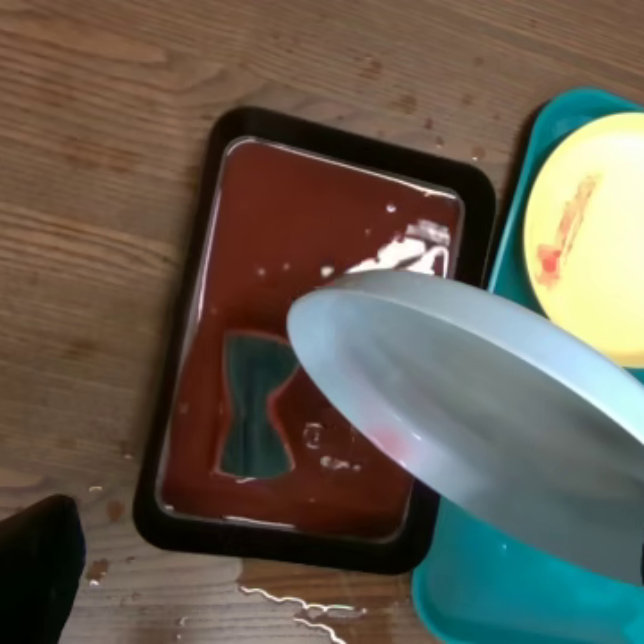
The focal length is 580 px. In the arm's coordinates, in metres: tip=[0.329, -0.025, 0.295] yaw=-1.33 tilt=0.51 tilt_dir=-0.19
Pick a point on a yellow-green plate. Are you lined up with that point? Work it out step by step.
Yellow-green plate: pixel (635, 233)
Where the gripper would land: (263, 374)
Gap right in the image ≈ 0.279 m
Gap up in the image ≈ 0.104 m
Image right, in the arm's axes = (cos(yaw), sin(yaw)) = (cos(-1.33), sin(-1.33)) = (0.238, -0.971)
Image up, in the arm's axes = (-sin(yaw), cos(yaw)) = (0.971, 0.238)
Move = gap right · image right + gap up · image up = 0.279 · (0.238, -0.971) + 0.104 · (0.971, 0.238) = (0.167, -0.246) m
New position = tip + move = (0.329, -0.025) + (0.167, -0.246) = (0.496, -0.271) m
Length of the move = √(0.167² + (-0.246)²) = 0.297 m
Lined up (within 0.02 m)? 0.297 ≥ 0.02, so no
